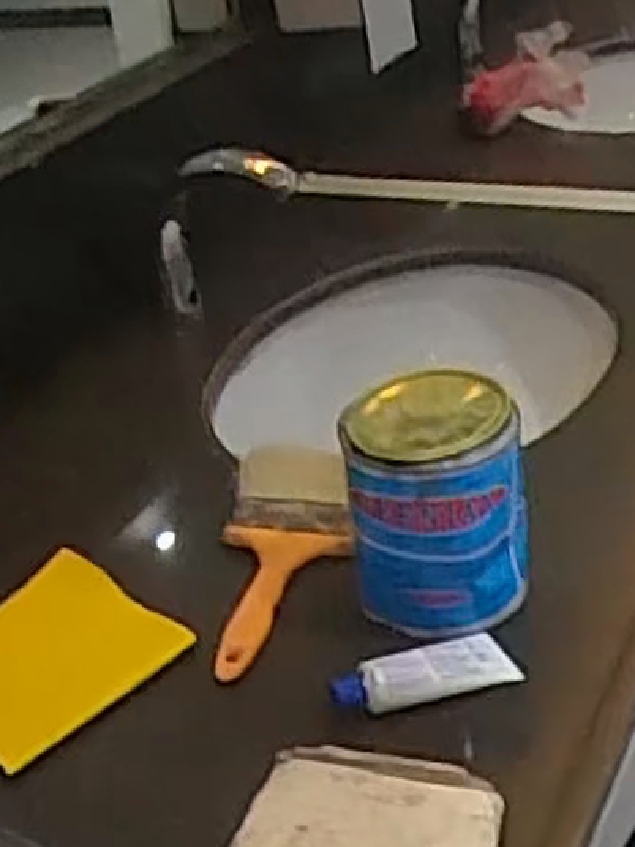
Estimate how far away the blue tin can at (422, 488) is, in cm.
75.9
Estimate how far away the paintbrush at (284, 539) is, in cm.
84.0
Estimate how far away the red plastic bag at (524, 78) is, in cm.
151.8
